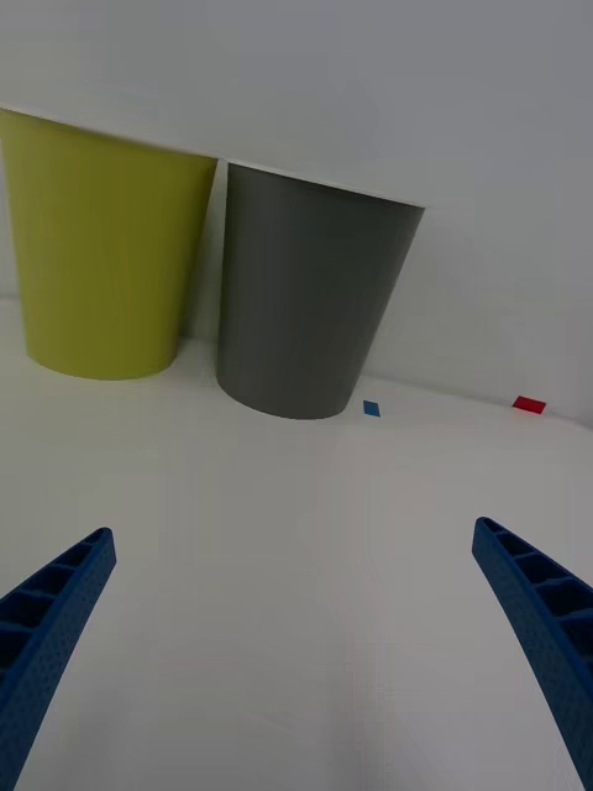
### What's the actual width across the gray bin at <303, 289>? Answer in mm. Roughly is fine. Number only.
164

